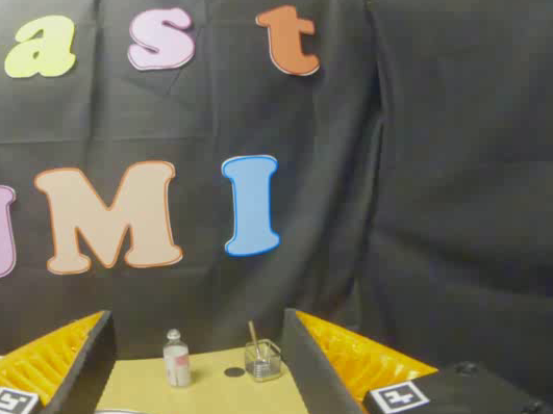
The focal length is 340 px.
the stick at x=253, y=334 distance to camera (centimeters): 83.8
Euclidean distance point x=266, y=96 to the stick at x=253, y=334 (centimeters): 75.8
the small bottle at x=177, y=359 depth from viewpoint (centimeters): 69.0
